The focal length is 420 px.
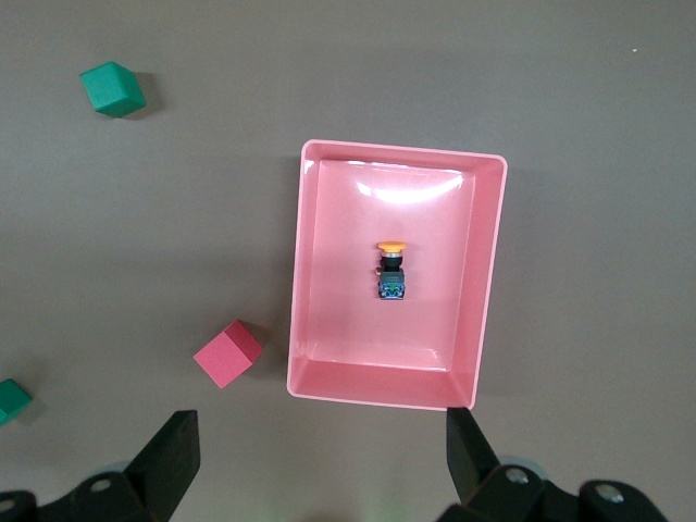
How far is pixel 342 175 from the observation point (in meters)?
0.59

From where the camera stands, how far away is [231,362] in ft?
1.88

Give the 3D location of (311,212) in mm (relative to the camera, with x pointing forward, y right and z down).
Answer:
(572, -53, -68)

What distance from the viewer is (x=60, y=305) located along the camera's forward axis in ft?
2.08

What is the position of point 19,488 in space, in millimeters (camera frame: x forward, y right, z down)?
(689, -546, 372)

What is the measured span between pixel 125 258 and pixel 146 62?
0.28 meters

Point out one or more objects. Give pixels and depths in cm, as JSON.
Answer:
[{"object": "pink tray", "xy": [315, 273], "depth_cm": 61.3}, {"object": "button", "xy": [389, 270], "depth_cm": 57.6}]

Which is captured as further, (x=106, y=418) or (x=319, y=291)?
(x=106, y=418)

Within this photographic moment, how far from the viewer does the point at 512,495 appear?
9.7 cm

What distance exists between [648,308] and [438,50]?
0.47 meters

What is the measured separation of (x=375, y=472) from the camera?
659 mm

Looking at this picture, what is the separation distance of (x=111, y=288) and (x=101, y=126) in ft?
0.77

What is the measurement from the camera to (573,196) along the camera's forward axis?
581mm

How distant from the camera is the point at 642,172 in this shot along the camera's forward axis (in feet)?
1.88

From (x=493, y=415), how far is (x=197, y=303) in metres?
0.48

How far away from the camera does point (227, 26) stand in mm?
564

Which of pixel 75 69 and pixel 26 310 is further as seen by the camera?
pixel 26 310

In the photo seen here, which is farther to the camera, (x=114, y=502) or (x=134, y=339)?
(x=134, y=339)
